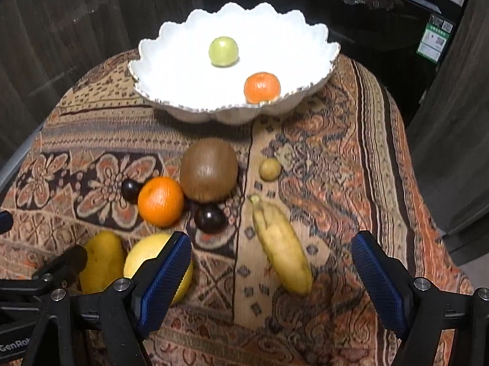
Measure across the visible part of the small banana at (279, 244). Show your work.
Actual size ≈ 2.9 cm
Opposite edges: (265, 251), (297, 236)
Apparent size = √((297 − 265)² + (251 − 236)²) = 35 px
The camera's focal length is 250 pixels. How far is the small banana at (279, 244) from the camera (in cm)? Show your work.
Distance = focal length × actual size / apparent size = 250 × 2.9 / 35 = 20.7 cm
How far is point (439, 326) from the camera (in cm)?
4.9
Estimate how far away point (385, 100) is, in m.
0.336
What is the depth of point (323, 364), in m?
0.151
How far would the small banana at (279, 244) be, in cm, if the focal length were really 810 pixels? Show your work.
Distance = focal length × actual size / apparent size = 810 × 2.9 / 35 = 67.1 cm
